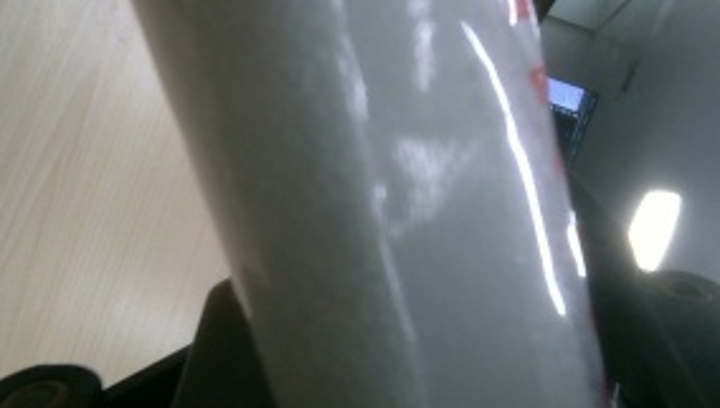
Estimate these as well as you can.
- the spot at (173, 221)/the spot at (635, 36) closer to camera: The spot at (173, 221)
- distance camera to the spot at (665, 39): 341.5 centimeters
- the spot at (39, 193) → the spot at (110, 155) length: 5.3 centimeters
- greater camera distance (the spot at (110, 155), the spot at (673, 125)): The spot at (673, 125)
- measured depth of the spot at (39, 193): 28.8 centimeters
